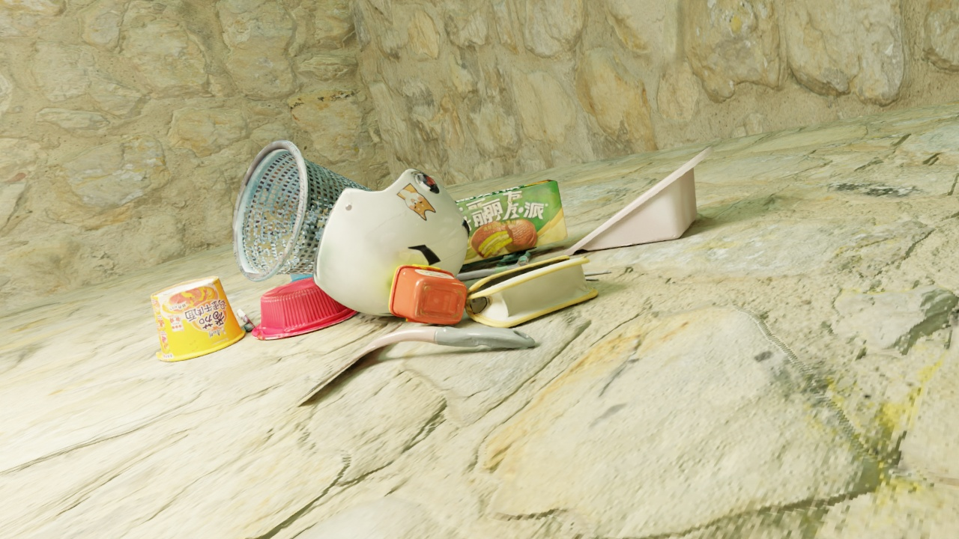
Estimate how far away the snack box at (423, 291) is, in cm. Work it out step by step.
Endpoints: (389, 295), (467, 295)
True size ≈ 10.6 cm
Size in pixels = 467 - 389 = 78 px
Focal length ≈ 690 px
Distance = focal length * true size / size in pixels = 690 * 10.6 / 78 = 93.8 cm
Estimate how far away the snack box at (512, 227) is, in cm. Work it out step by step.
Endpoints: (469, 229), (562, 208)
True size ≈ 17.8 cm
Size in pixels = sqrt((562 - 469)^2 + (229 - 208)^2) = 95 px
Distance = focal length * true size / size in pixels = 690 * 17.8 / 95 = 129.3 cm
